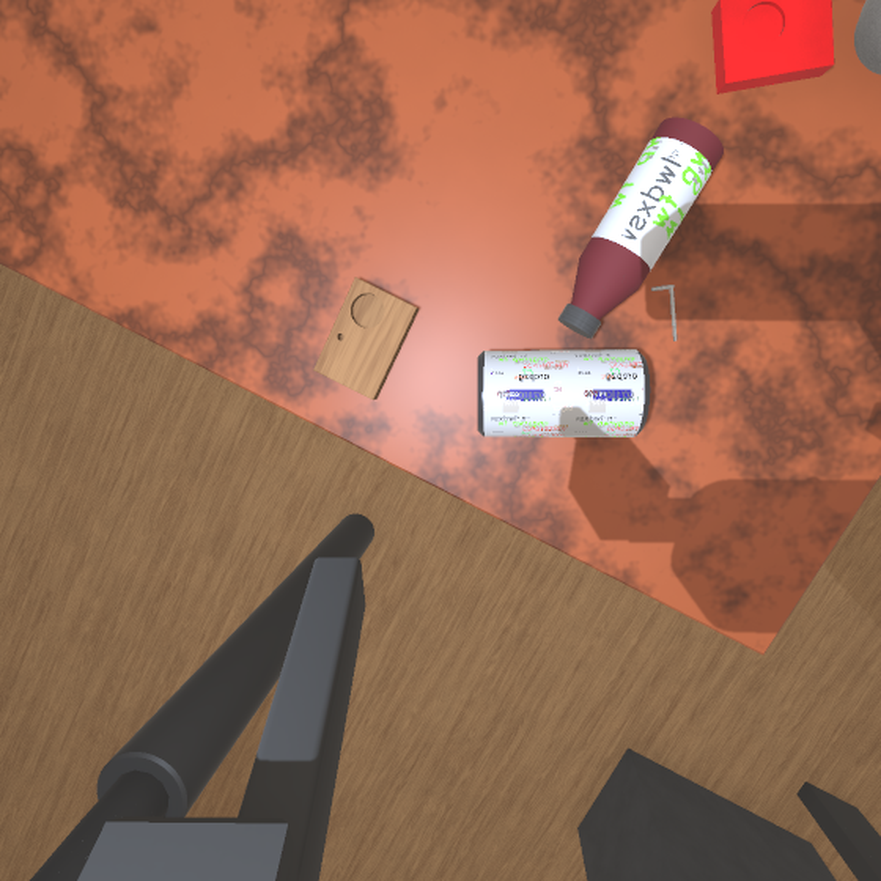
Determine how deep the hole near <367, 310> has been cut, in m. Approximately 0.008m
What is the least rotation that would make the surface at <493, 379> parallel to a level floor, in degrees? Approximately 21 deg
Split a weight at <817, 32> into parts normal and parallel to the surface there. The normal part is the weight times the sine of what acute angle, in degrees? Approximately 90 deg
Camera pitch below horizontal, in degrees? Approximately 81 deg
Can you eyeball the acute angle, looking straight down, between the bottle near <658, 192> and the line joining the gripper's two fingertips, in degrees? Approximately 59 deg
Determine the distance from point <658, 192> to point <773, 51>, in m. Approximately 0.138m
